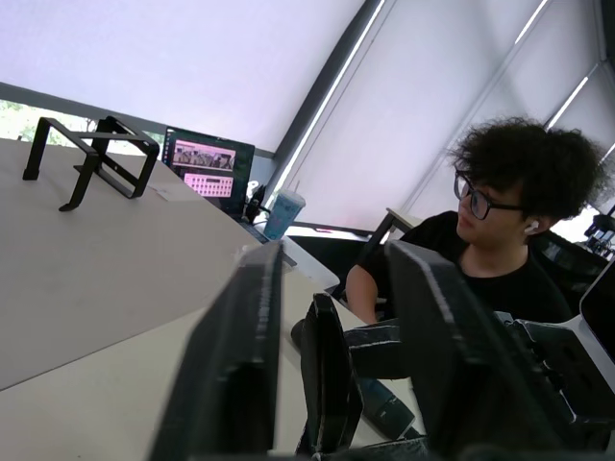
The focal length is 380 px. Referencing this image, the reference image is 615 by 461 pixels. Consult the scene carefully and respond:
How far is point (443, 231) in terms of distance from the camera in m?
0.92

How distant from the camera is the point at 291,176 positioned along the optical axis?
1.61 meters

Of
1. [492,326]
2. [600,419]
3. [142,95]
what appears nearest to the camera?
[492,326]

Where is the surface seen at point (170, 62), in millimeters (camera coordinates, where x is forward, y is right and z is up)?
(945, -341, 413)

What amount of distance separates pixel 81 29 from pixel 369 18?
1.02 metres

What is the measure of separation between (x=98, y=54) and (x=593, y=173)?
100.7 cm

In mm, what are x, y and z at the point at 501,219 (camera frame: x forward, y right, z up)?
(756, 387, 18)

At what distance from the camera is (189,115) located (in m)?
1.08

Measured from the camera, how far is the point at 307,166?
1.64 meters

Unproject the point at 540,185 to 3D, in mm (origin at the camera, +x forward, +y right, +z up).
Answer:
(703, 435, 79)

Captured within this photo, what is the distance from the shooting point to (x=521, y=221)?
29.51 inches

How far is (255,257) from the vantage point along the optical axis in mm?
90

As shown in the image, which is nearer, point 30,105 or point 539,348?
point 539,348

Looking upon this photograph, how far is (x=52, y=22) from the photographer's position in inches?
27.44

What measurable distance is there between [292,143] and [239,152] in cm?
40.4

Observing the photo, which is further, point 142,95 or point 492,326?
point 142,95

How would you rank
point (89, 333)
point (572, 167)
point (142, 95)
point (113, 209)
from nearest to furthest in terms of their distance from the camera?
point (89, 333) < point (113, 209) < point (572, 167) < point (142, 95)

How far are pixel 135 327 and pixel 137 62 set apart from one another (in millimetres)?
735

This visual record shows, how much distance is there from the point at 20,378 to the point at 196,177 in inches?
31.41

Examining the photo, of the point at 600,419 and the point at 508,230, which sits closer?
the point at 600,419

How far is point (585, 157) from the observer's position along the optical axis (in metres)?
0.69

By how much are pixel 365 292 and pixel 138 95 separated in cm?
74.4

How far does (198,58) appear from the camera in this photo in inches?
39.61
